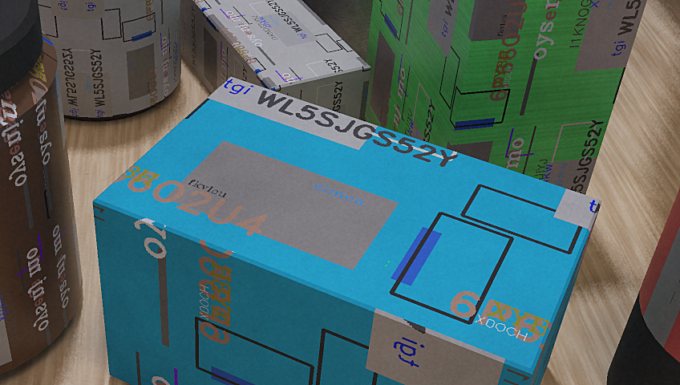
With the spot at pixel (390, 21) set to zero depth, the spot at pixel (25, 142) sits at -12 centimeters.
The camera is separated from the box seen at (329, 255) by 26 centimeters.
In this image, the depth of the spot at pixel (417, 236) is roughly 26 centimeters.
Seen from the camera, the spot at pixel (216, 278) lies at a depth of 26 centimeters.
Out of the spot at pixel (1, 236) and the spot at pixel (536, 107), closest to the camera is the spot at pixel (1, 236).
